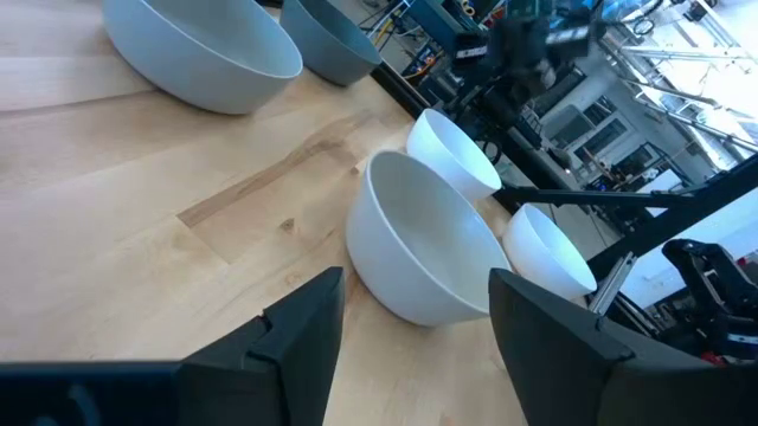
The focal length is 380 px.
tcp to the dark grey bowl at x=338, y=51 along the approach axis, how far
A rough figure will do. Write numbers in words.
Answer: Thirty-nine centimetres
How far sideways must you move the gripper to be aligned with the top bowl at x=178, y=42? A rough figure will do. Write numbers in words.
Answer: Left thirteen centimetres
How far in front of the end effector tip, along its axis, is the top bowl at x=178, y=42? A rough figure will do. Write numbers in words.
Answer: Sixteen centimetres
What lateral offset separates the dark grey bowl at x=338, y=51 from the gripper's fingertips? A rough figure will do. Write numbers in words.
Answer: Left six centimetres
up or down in the picture so the gripper points at the top bowl at x=178, y=42
Answer: Up
